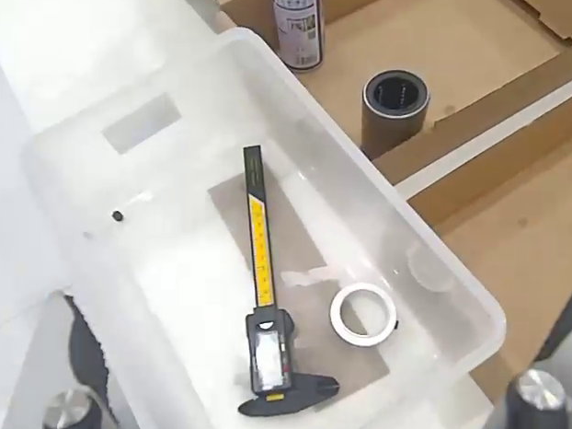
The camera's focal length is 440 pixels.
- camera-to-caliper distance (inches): 13.7
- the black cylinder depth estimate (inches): 14.2
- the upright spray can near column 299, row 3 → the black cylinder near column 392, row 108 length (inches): 4.8
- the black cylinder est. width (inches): 1.9
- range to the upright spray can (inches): 14.6
